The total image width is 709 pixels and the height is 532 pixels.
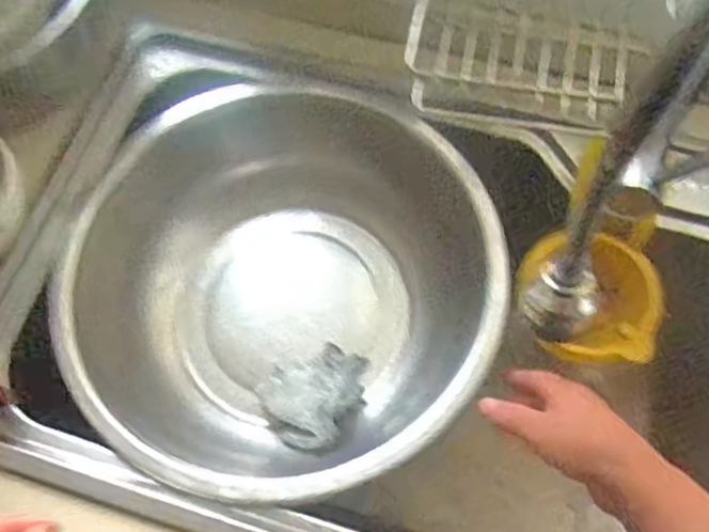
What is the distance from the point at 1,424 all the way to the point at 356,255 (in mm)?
359

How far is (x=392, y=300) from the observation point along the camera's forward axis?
69.7 cm

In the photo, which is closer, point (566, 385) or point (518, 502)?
point (566, 385)

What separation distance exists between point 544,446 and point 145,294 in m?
0.400

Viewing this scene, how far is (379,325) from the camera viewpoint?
69.0cm

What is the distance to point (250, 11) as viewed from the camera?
679mm

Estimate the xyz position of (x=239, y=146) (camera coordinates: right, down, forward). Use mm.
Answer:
(-115, -120, 687)

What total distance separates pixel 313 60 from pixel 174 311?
28.6 cm

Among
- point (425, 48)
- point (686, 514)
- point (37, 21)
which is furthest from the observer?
point (37, 21)

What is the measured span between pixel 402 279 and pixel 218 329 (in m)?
0.193

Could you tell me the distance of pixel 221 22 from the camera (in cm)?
69.0

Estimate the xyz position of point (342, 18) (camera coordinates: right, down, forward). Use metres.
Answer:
(-0.012, -0.236, 0.652)

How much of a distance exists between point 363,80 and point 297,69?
72mm

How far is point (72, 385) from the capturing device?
0.557 meters

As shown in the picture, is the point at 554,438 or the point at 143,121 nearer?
the point at 554,438

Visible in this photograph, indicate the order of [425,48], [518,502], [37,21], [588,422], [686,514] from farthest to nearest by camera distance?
[518,502], [37,21], [425,48], [588,422], [686,514]

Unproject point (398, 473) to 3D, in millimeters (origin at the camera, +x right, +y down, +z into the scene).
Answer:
(45, 212, 699)

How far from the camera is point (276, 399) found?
620 mm

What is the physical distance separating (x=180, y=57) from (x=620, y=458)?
0.551 m

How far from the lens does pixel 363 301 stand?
27.70 inches

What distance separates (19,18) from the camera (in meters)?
0.603

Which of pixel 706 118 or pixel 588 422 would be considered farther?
pixel 706 118

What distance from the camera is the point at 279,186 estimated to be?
0.707 metres
